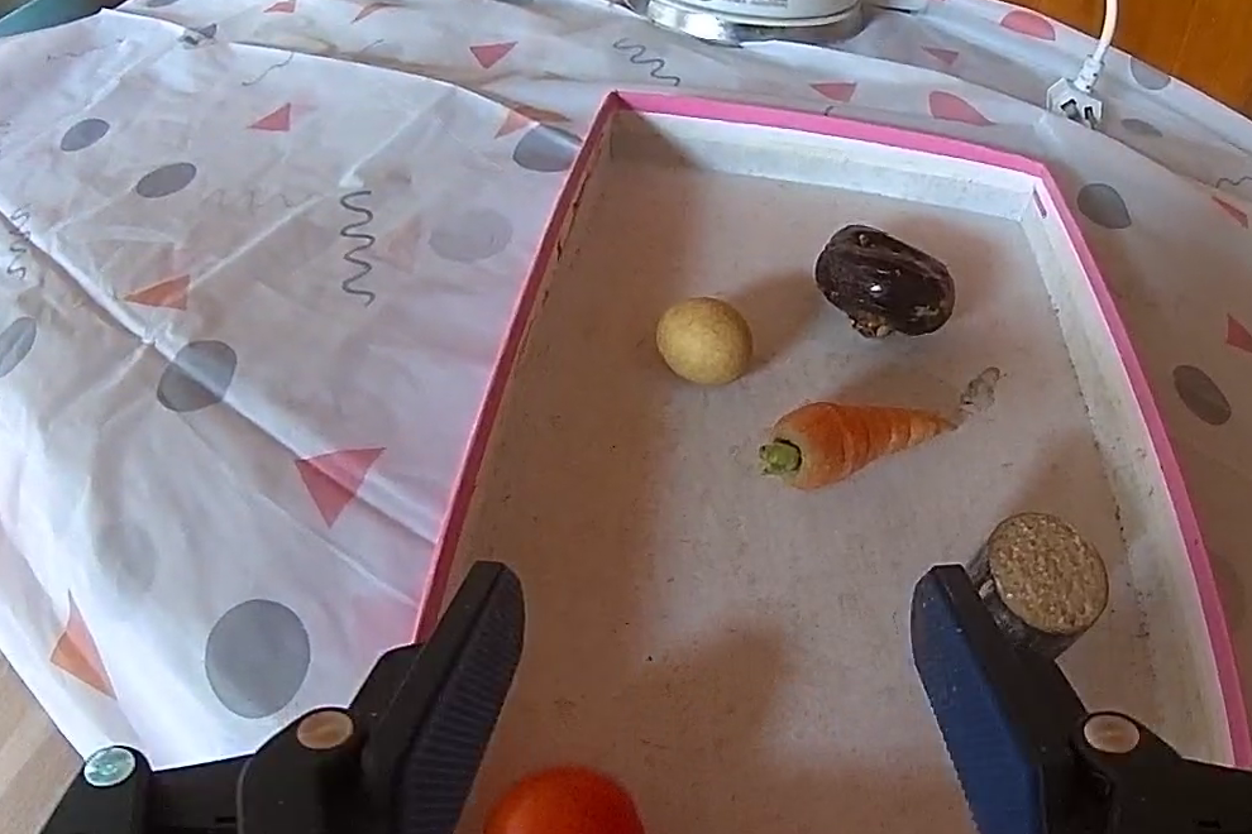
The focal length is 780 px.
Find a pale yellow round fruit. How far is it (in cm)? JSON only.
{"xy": [706, 339], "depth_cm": 21.6}
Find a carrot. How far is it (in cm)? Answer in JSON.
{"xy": [855, 440], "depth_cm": 20.0}
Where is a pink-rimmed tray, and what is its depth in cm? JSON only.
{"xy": [638, 586], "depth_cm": 18.3}
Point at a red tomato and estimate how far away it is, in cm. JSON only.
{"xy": [564, 832], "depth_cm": 12.1}
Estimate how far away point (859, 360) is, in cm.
24.4
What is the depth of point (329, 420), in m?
0.206
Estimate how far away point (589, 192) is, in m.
0.272
